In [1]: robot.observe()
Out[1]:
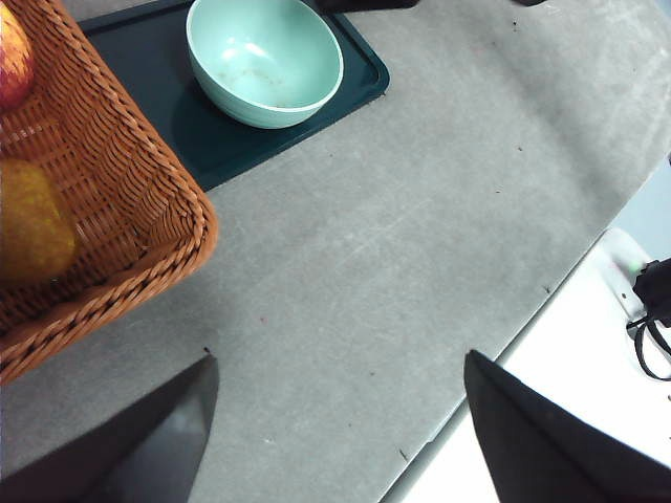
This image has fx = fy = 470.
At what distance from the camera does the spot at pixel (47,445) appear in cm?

27.1

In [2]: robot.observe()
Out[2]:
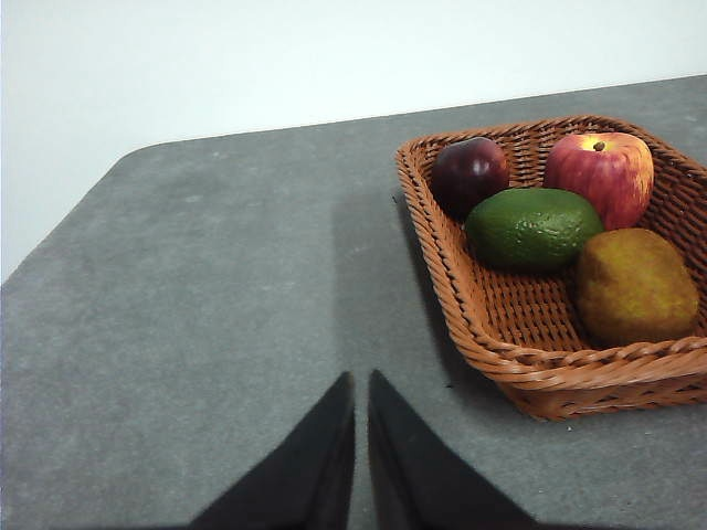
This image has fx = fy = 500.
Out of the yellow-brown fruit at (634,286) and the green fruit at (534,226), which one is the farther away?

green fruit

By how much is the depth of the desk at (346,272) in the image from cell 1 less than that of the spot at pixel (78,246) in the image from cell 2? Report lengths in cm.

7.6

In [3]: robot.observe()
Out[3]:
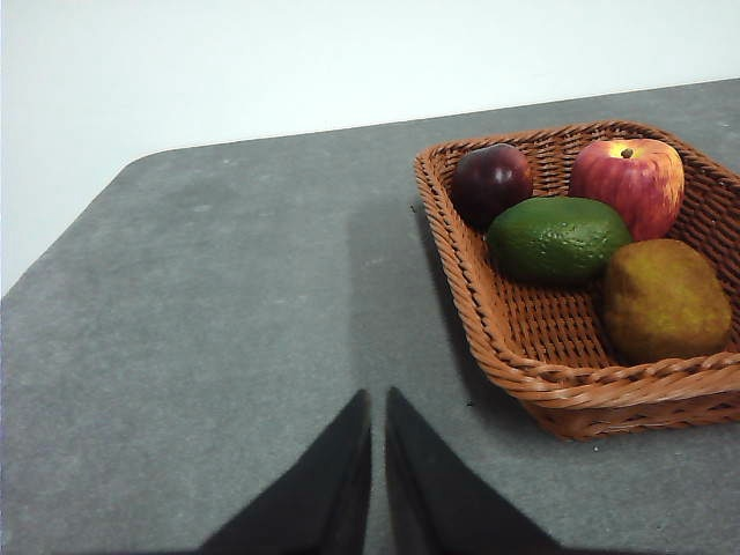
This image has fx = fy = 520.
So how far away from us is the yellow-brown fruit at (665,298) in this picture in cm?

25.9

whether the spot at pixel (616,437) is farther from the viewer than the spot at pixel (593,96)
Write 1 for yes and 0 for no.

0

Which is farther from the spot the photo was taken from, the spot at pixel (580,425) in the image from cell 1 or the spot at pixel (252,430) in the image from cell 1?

spot at pixel (252,430) in the image from cell 1

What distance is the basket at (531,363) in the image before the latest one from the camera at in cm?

21.7

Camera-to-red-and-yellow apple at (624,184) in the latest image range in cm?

32.8

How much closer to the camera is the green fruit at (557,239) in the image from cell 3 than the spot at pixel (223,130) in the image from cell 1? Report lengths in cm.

7.9

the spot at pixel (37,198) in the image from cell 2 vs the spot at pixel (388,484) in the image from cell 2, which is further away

spot at pixel (37,198) in the image from cell 2

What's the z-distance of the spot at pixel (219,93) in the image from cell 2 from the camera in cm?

67.1

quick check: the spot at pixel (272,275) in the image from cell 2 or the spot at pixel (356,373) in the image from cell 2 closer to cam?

spot at pixel (356,373) in the image from cell 2

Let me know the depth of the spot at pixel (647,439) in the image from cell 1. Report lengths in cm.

44.0

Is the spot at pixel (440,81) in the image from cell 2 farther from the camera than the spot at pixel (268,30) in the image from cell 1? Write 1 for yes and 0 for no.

1

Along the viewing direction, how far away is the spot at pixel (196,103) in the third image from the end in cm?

39.0

